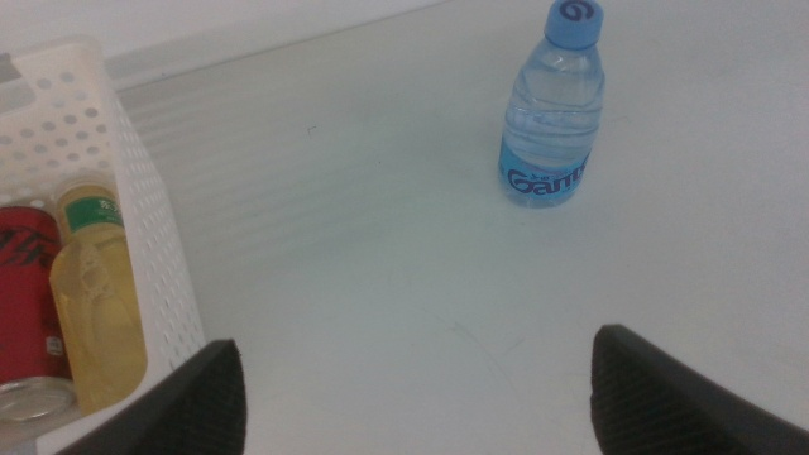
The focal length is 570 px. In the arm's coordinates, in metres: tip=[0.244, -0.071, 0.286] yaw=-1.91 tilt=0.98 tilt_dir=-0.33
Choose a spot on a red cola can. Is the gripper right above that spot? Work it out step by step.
Red cola can: at (27, 315)
Going straight down, the gripper lands: below the image
Offset right in the image ~ -0.233 m
Offset up in the image ~ 0.115 m
Image right, in the arm's axes = (cos(yaw), sin(yaw)) = (cos(-1.91), sin(-1.91)) = (-0.333, -0.943)
Image up, in the arm's axes = (-sin(yaw), cos(yaw)) = (0.943, -0.333)
Move = offset right * image right + offset up * image up = -0.233 * (-0.333, -0.943) + 0.115 * (0.943, -0.333) = (0.186, 0.181) m
Target = tip + move = (0.244, -0.071) + (0.186, 0.181) = (0.430, 0.110) m
Distance to move = sqrt(0.186**2 + 0.181**2) = 0.260 m
Lined up (within 0.02 m)? 0.260 >= 0.02, so no
